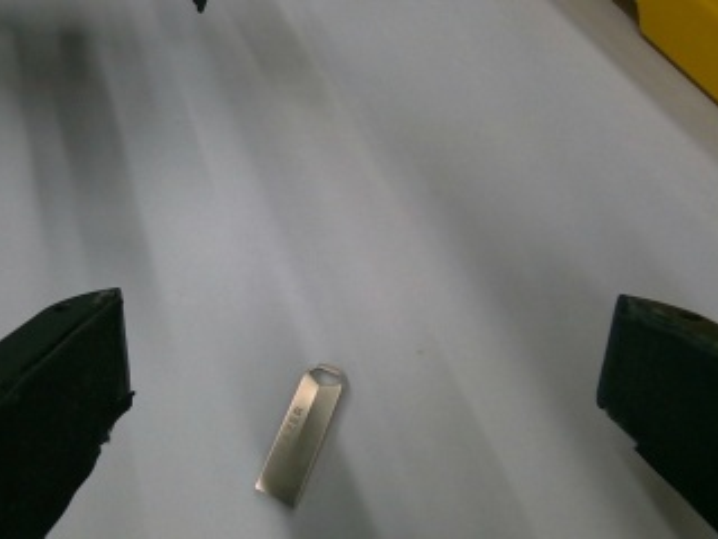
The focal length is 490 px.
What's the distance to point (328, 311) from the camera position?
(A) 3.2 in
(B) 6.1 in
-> (B)
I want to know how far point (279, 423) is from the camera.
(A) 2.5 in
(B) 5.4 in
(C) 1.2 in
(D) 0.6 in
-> (B)
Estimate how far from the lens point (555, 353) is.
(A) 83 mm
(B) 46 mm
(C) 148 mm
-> (C)
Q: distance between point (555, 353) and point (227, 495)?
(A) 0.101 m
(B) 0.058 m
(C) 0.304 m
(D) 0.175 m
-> (A)
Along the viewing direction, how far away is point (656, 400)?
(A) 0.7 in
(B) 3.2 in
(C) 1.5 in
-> (B)
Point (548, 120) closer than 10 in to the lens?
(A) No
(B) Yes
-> (B)
